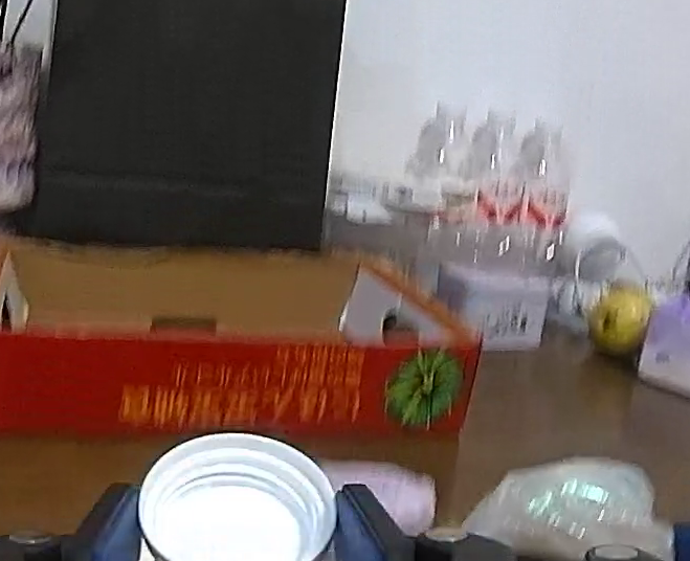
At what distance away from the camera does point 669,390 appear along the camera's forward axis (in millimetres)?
698

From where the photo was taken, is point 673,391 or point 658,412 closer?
point 658,412

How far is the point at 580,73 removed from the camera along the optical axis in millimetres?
873

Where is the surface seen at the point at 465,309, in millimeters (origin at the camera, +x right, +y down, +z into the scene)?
(116, 27, 747)

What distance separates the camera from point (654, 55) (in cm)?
89.5

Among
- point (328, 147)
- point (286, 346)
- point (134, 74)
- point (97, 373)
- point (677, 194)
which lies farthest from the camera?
point (677, 194)

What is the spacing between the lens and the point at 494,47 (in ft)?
2.74

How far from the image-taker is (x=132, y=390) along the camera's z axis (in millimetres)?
446

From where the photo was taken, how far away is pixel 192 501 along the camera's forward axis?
0.13 metres

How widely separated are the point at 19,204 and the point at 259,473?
56.6cm

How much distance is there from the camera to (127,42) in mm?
625

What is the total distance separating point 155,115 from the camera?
0.65m

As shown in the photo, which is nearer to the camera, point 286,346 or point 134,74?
point 286,346

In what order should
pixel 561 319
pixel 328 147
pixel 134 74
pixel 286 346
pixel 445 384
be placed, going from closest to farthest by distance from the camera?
1. pixel 286 346
2. pixel 445 384
3. pixel 134 74
4. pixel 328 147
5. pixel 561 319

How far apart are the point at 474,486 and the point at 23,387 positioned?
0.911 ft

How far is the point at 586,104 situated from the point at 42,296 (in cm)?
64.1

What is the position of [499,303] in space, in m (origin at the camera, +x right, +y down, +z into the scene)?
(0.151, 0.021, 0.753)

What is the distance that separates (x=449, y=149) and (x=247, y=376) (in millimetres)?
444

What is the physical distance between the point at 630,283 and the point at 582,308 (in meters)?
0.07

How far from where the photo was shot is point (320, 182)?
0.69m

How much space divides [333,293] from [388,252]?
75 mm

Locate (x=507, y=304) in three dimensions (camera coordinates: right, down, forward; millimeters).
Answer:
(159, 22, 757)
